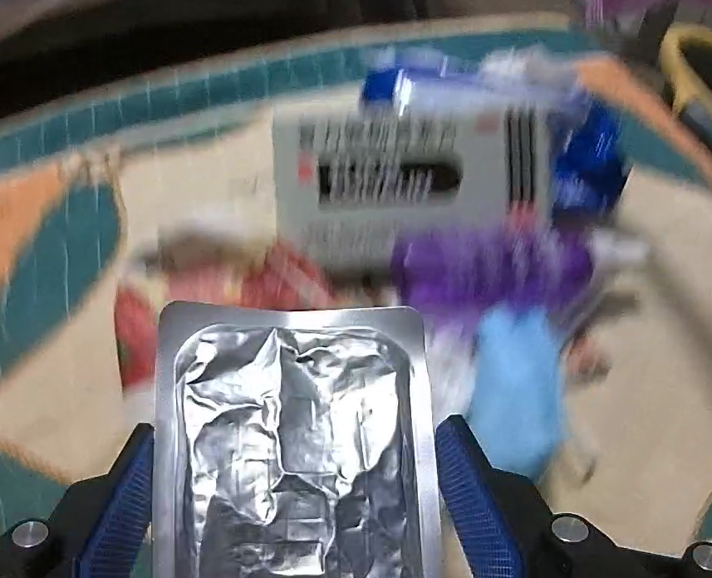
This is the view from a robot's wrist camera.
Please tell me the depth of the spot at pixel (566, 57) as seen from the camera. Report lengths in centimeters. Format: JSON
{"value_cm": 37}
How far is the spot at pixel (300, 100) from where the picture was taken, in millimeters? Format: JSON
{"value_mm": 315}
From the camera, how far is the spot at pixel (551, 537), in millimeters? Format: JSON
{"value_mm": 73}
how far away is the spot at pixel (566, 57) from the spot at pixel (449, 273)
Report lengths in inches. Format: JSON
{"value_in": 11}
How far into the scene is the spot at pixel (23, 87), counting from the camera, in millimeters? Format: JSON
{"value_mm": 698}
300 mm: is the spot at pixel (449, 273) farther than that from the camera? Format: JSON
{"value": false}
